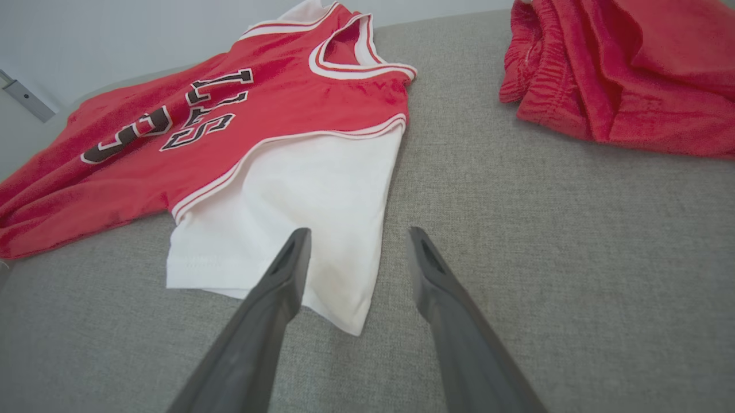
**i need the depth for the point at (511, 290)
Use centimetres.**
12cm

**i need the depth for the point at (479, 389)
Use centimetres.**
6cm

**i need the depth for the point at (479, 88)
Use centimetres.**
20cm

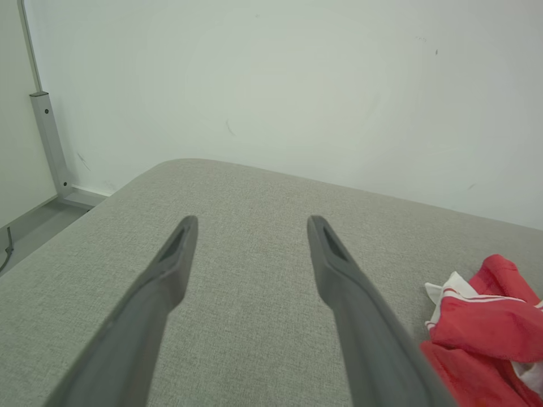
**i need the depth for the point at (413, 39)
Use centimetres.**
50cm

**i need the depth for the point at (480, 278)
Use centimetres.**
31cm

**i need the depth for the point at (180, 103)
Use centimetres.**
62cm

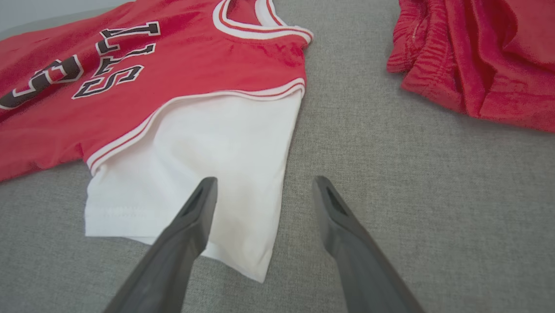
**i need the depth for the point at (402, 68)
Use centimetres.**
16cm

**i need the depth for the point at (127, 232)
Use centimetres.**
14cm

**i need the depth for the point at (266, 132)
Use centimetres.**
15cm

